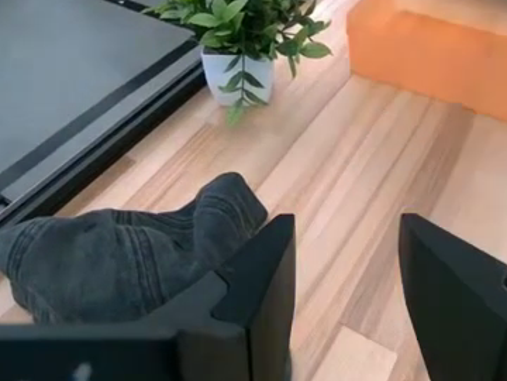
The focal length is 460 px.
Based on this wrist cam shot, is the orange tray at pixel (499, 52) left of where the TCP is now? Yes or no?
no
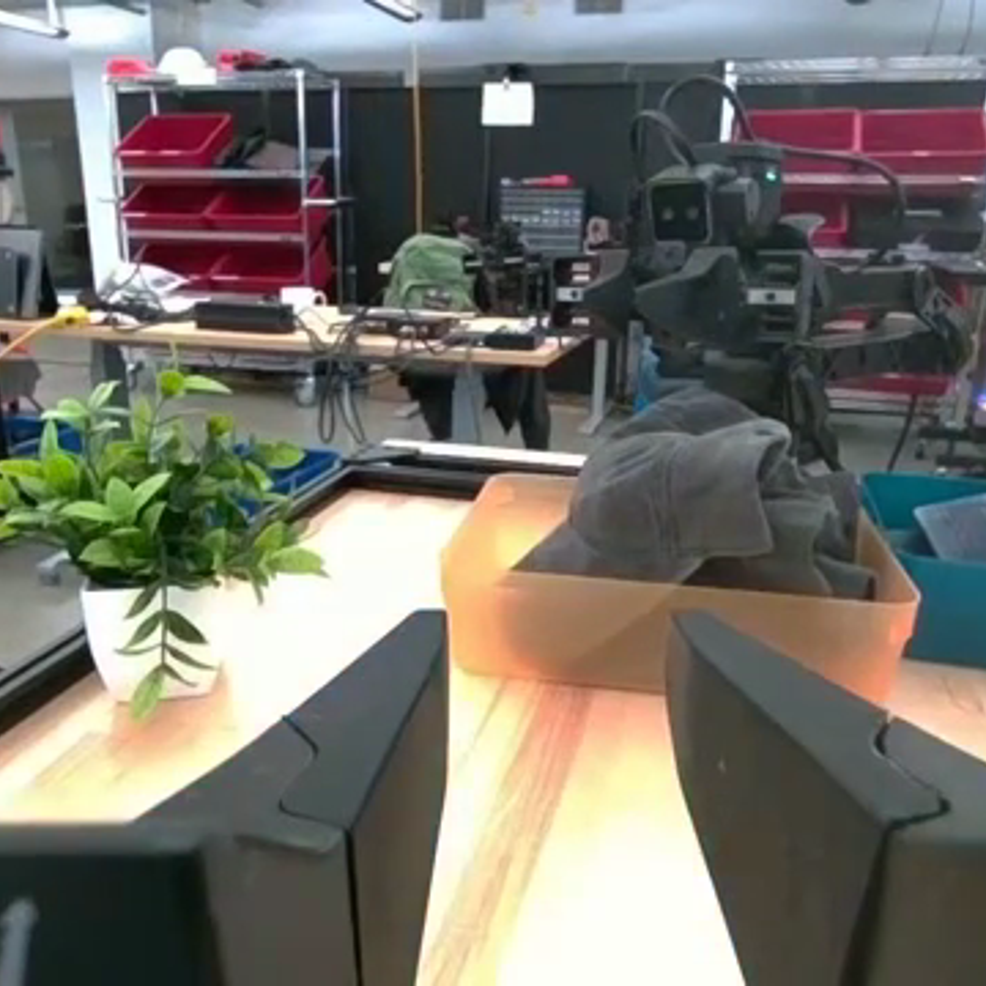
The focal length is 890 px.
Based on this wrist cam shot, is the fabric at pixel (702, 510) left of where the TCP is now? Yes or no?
no
